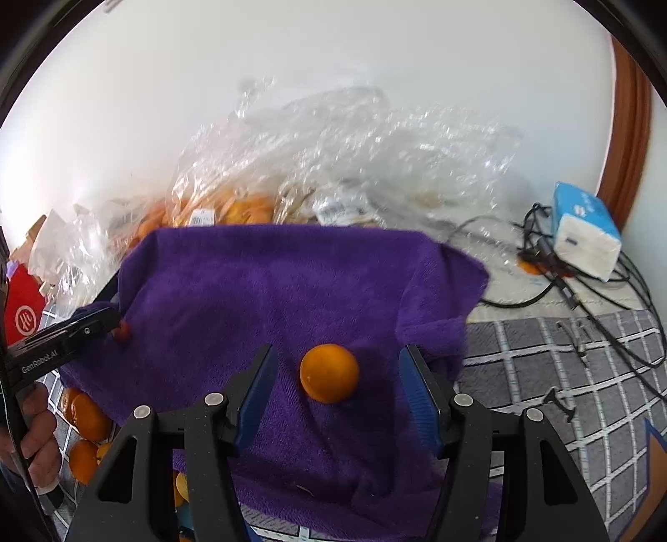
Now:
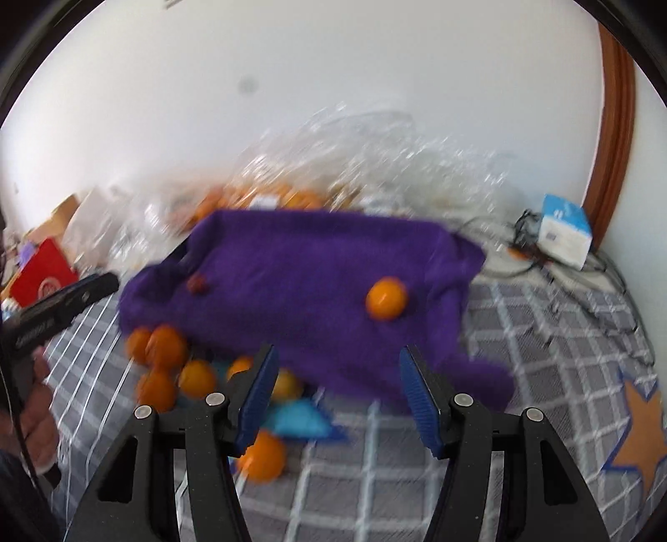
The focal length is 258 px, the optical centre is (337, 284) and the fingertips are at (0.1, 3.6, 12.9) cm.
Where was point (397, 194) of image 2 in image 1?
[361, 192]
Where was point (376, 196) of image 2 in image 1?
[334, 198]
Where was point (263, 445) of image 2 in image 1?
out of view
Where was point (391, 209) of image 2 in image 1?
[355, 213]
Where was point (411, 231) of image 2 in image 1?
[380, 247]
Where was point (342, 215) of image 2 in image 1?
[287, 228]
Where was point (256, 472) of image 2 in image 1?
out of view
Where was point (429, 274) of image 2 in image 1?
[404, 314]
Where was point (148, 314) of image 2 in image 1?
[74, 371]
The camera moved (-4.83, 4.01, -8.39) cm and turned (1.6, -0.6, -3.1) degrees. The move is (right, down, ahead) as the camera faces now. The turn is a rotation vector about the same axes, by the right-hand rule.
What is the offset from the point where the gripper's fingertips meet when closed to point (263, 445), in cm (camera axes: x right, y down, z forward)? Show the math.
Same point in image 1: out of view, so can't triangulate
Depth ≈ 13.7 cm
Right of the camera ≈ -4.8 cm
Down from the camera ≈ 10.4 cm
From the fingertips = (right, down, depth) − fingertips = (-4.8, 10.4, 13.7) − (0.1, 3.6, 12.9) = (-4.9, 6.8, 0.8) cm
Between the fingers? no
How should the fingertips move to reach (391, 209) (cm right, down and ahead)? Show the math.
Same point in image 1: (355, 213)
Lens distortion: too large to triangulate
Depth ≈ 32.4 cm
Right of the camera ≈ 7.1 cm
Down from the camera ≈ -9.9 cm
From the fingertips = (right, down, depth) − fingertips = (7.1, -9.9, 32.4) − (0.1, 3.6, 12.9) = (7.0, -13.5, 19.5) cm
Between the fingers? no
